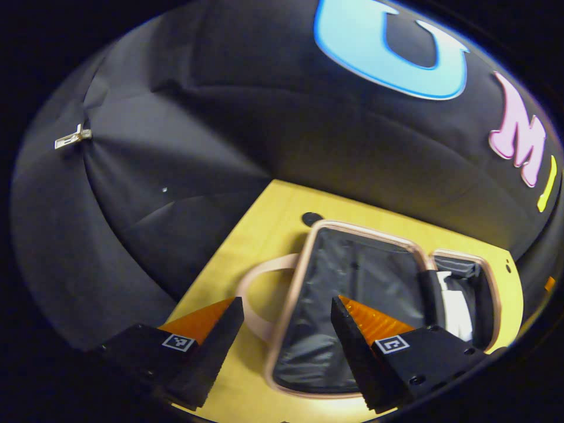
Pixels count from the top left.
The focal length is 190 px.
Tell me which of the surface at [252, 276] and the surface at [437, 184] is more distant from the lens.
the surface at [437, 184]
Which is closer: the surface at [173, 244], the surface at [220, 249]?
the surface at [220, 249]
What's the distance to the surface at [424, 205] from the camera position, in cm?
39.6 cm
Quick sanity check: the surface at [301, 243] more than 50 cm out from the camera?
nope
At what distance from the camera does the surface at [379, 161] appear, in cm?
34.1 cm
